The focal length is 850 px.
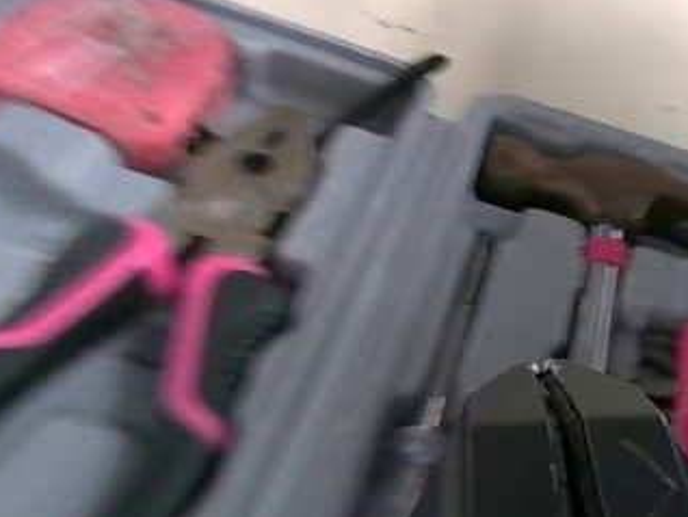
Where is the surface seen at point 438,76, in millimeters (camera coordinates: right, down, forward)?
(30, -56, 264)

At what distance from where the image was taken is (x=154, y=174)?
0.655ft

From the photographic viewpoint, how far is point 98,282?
167mm

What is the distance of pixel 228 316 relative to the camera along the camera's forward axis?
0.166 metres

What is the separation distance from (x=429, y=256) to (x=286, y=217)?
1.30 inches

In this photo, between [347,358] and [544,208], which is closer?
[347,358]

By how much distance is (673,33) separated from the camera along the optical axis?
12.47 inches

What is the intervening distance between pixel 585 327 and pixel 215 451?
85mm

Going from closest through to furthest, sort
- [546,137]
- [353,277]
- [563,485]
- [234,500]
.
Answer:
[563,485]
[234,500]
[353,277]
[546,137]

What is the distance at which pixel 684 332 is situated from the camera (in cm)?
18.1

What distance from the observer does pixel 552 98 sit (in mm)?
269

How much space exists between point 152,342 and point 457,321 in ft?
0.204

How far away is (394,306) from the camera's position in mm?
182

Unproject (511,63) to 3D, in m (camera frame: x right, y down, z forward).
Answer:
(0.056, -0.064, 0.280)

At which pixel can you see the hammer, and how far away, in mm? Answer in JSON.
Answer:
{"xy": [639, 195], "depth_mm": 210}

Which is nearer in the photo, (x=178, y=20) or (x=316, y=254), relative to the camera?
(x=316, y=254)

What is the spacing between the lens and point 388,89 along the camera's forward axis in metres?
0.225

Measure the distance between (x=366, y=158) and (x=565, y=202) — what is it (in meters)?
0.052
